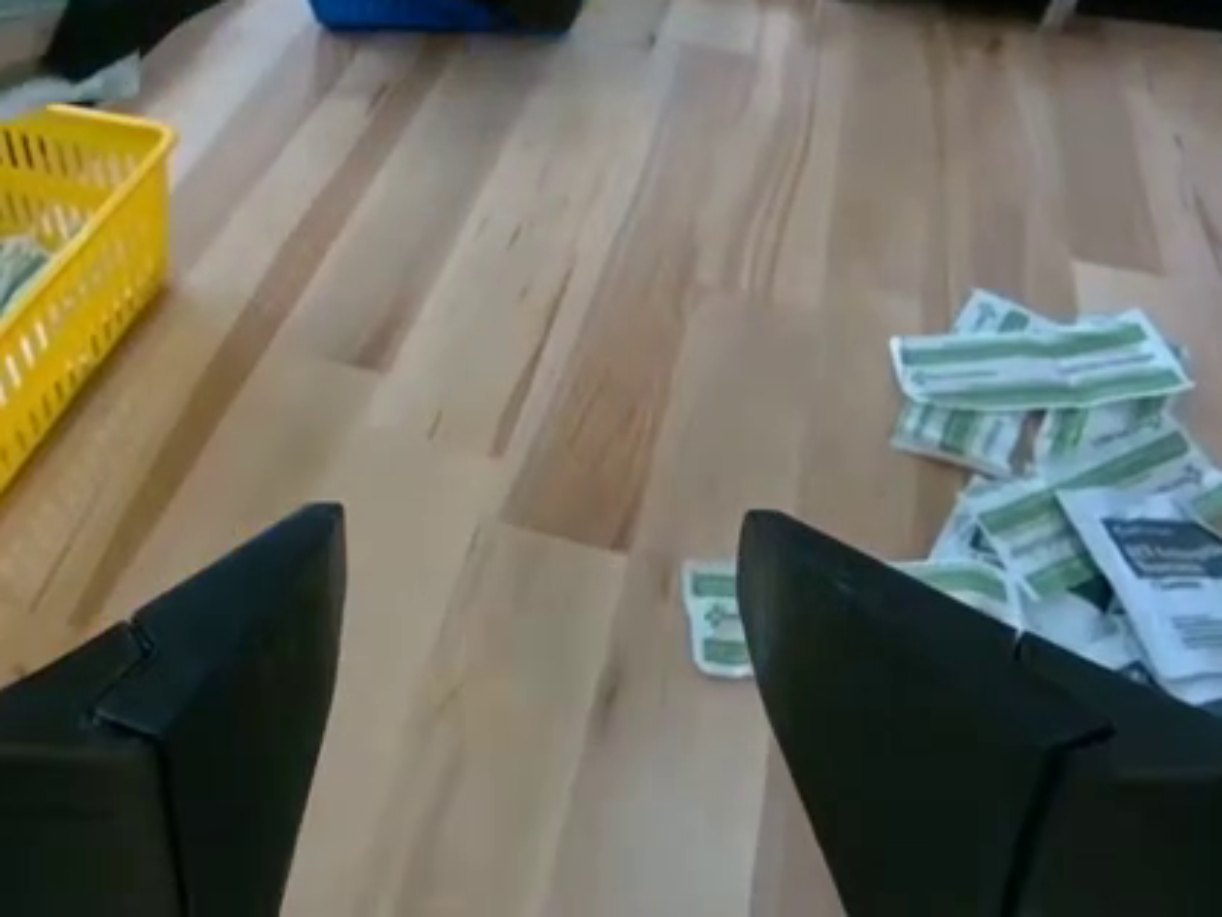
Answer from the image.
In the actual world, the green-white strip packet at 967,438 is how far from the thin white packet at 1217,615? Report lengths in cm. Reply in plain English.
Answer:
Roughly 7.7 cm in a straight line.
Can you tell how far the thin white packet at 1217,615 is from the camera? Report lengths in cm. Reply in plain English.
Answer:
Close to 24.5 cm.
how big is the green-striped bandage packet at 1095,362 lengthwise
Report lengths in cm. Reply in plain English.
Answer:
I'd say 9.0 cm.
